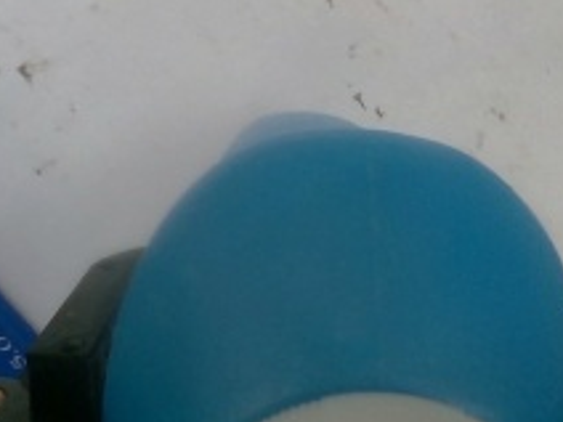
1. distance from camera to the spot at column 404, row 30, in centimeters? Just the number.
24.7
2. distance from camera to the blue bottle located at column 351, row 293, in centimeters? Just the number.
6.8
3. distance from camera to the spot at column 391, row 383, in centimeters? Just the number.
6.4
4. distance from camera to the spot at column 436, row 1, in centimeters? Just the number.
24.8
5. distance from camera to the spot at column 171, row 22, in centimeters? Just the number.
24.0
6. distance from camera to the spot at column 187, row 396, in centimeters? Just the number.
6.7
